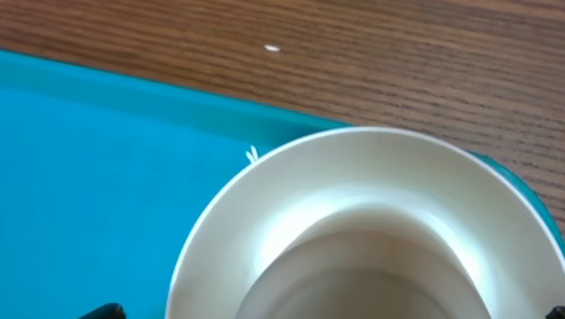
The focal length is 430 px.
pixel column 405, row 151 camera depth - 125 mm
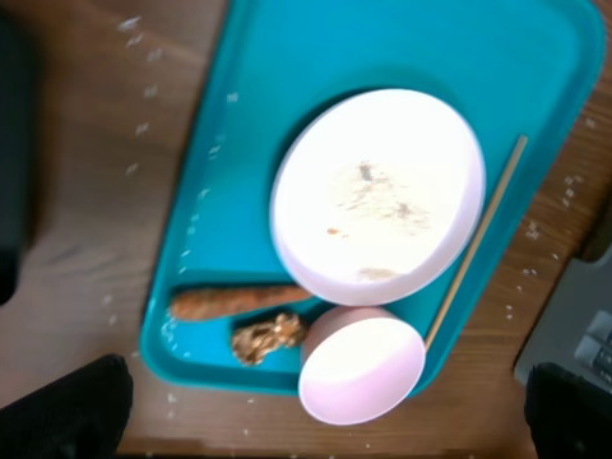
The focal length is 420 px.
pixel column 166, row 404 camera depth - 389 mm
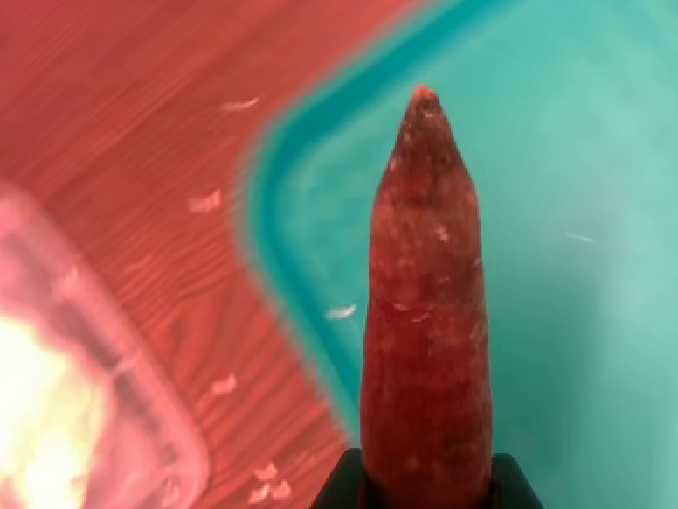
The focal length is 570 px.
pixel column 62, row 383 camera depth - 273 mm
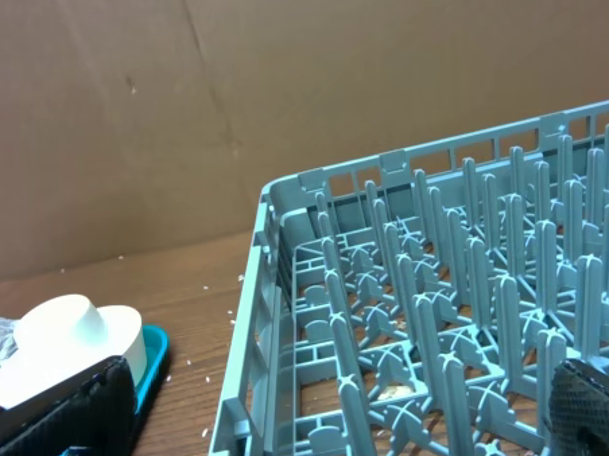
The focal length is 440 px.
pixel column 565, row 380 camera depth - 86 mm
